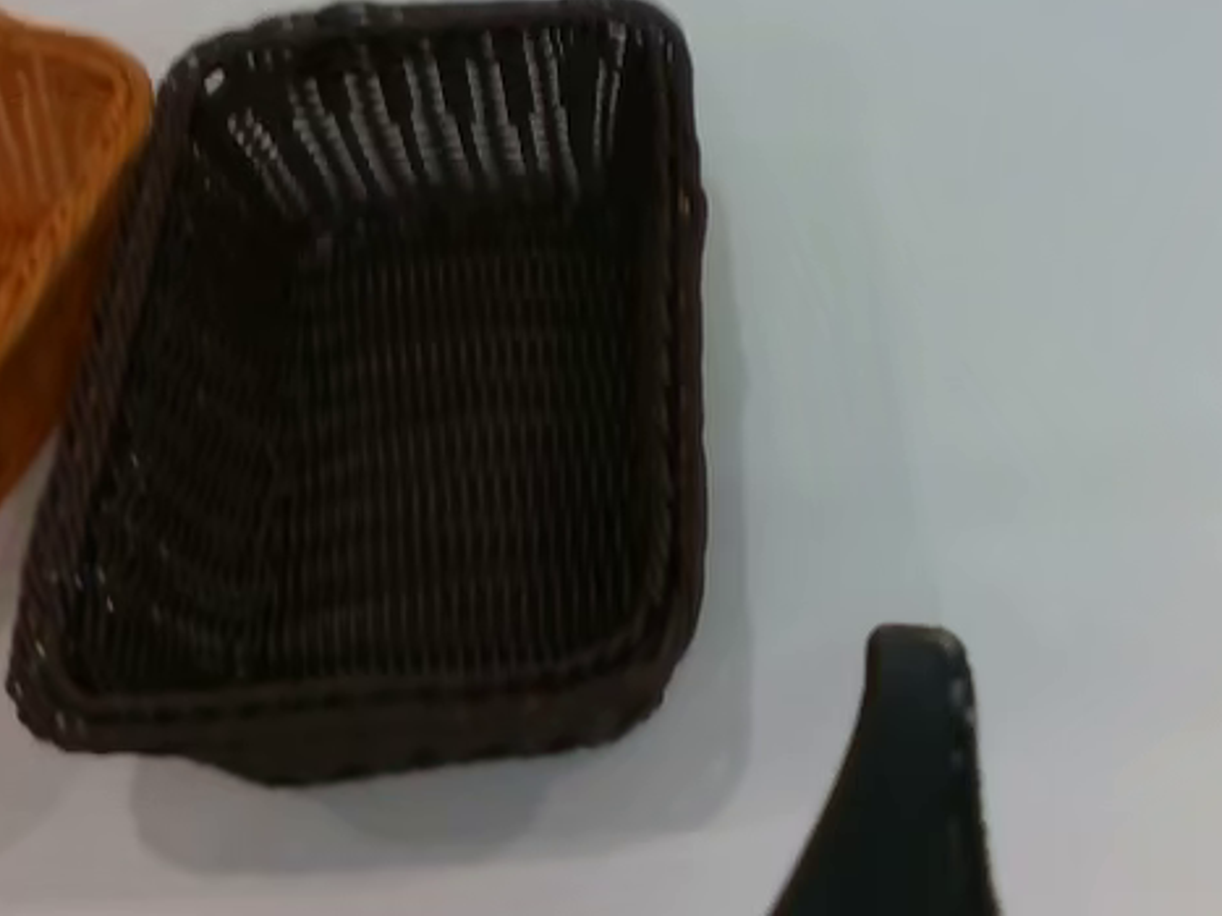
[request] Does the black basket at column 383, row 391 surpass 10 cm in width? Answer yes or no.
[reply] yes
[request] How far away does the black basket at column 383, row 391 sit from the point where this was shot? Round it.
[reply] 61 cm
